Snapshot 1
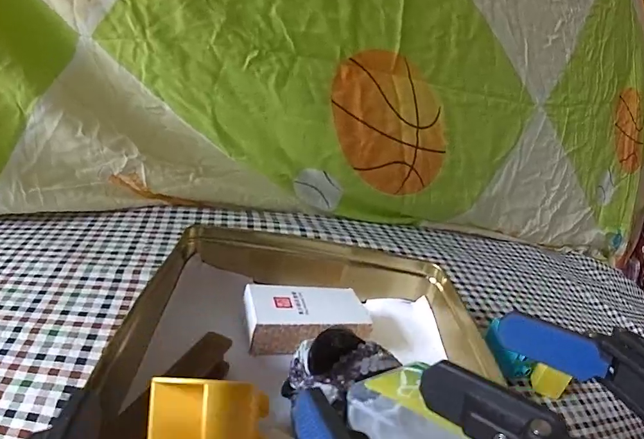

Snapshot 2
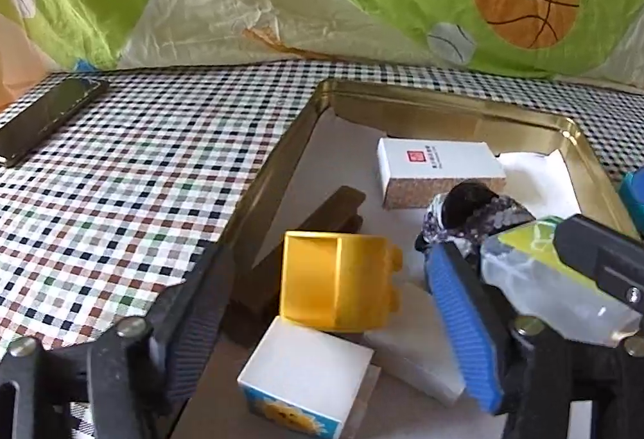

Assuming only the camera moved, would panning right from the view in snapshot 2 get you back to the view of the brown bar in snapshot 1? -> Yes.
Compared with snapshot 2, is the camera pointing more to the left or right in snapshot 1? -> Right.
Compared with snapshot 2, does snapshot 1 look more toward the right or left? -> Right.
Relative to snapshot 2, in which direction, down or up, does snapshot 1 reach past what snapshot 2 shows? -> Up.
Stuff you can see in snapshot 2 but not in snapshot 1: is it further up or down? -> Down.
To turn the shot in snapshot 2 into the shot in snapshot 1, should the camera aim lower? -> No.
